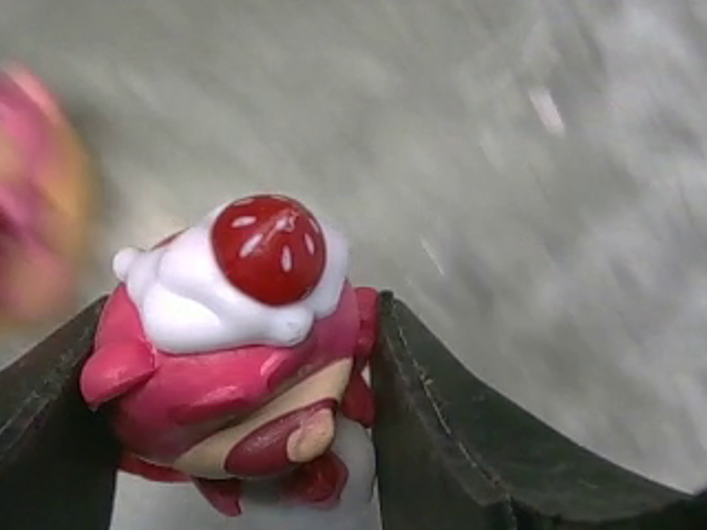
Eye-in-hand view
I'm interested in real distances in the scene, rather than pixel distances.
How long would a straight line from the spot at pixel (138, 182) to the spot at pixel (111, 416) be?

108 millimetres

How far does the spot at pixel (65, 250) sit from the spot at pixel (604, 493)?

148 millimetres

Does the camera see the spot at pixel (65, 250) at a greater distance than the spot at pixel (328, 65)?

no

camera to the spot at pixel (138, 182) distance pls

217 millimetres

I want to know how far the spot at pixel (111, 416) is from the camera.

119 millimetres

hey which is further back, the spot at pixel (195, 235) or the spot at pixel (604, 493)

the spot at pixel (195, 235)

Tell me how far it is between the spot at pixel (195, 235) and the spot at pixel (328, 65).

122 millimetres

